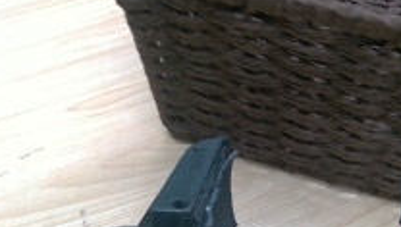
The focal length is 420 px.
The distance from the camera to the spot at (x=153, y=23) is 216mm.
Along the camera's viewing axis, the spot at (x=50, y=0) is 385mm out.
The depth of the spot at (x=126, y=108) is 294mm.
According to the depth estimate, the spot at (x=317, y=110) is 204mm from the camera.
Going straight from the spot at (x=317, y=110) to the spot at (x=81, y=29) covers 222mm.
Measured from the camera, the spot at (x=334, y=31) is 173mm away.
